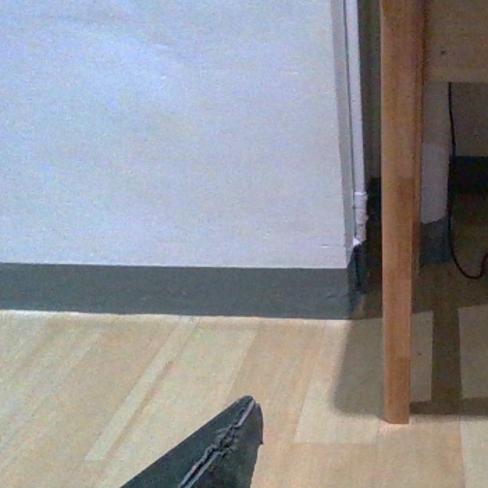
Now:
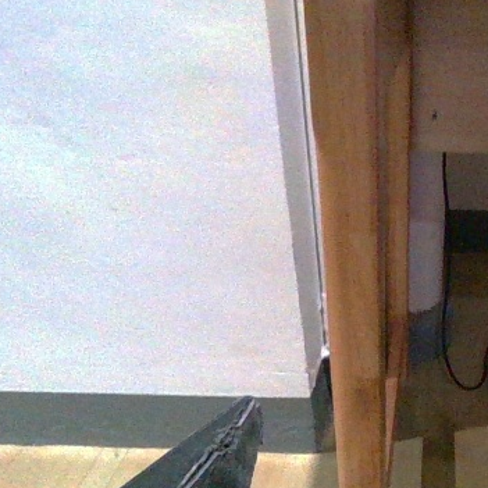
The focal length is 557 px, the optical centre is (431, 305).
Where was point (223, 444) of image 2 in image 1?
on the gripper
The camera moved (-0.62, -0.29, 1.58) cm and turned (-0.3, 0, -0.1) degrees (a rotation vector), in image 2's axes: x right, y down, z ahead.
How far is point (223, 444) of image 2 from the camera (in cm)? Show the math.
Same point in image 1: it moves with the camera, so can't triangulate
Depth by eye ≈ 8.5 cm
